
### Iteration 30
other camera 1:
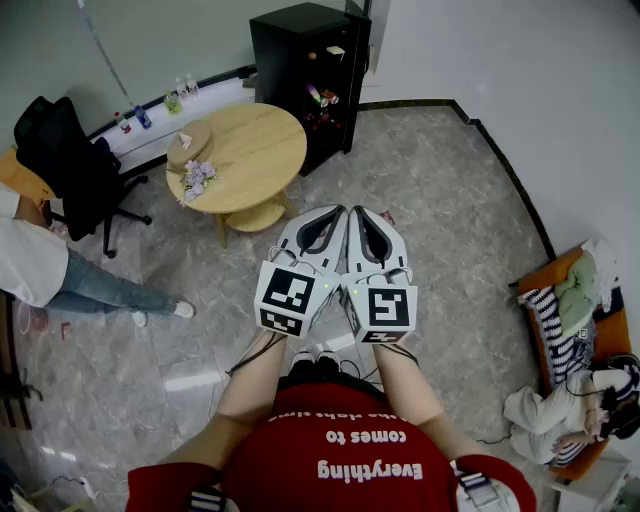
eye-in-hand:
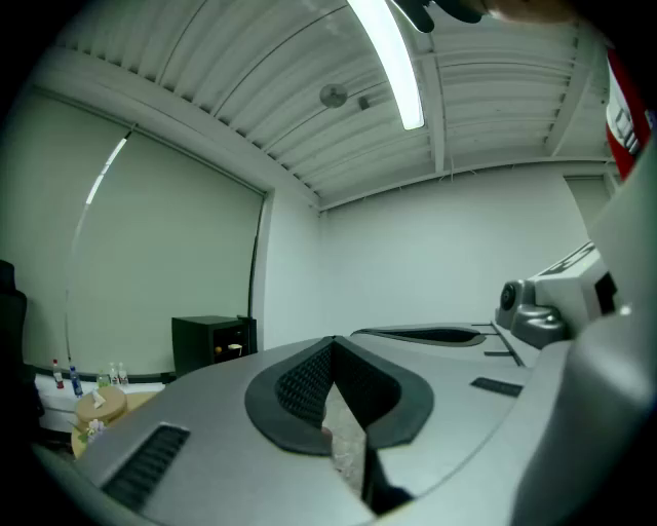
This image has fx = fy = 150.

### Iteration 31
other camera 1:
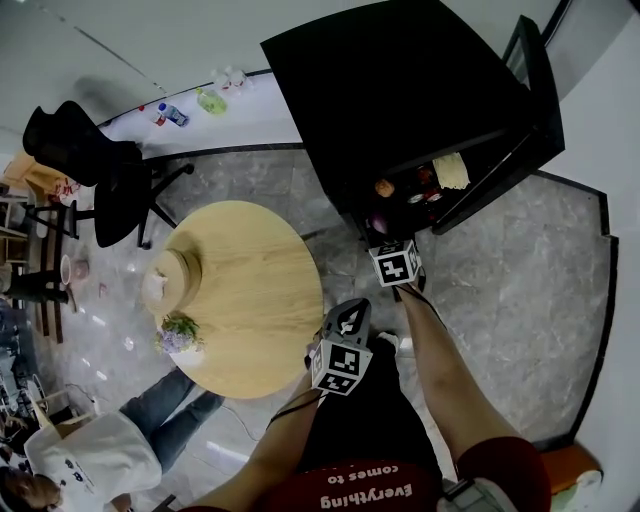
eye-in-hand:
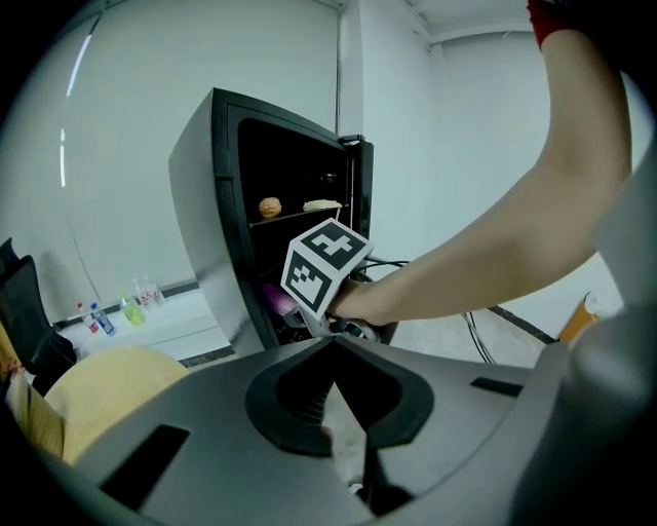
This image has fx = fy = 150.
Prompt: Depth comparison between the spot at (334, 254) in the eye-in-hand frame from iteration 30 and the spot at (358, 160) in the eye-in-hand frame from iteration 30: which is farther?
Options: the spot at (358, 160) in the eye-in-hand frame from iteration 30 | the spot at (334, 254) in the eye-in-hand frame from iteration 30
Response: the spot at (334, 254) in the eye-in-hand frame from iteration 30

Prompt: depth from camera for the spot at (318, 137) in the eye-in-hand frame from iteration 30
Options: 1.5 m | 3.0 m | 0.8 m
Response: 1.5 m

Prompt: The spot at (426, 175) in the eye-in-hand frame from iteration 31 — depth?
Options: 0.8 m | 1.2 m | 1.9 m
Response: 1.2 m

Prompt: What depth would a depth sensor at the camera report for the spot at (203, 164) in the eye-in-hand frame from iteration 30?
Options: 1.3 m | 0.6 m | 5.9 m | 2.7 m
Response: 1.3 m

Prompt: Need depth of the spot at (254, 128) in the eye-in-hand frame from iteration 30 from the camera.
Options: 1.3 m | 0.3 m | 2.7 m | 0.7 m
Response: 1.3 m

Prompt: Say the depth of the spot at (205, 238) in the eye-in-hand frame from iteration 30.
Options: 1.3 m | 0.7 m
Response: 1.3 m

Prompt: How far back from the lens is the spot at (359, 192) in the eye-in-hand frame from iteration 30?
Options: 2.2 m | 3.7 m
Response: 2.2 m

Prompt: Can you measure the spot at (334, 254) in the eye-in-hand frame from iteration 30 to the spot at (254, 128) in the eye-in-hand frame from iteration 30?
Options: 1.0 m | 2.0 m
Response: 2.0 m

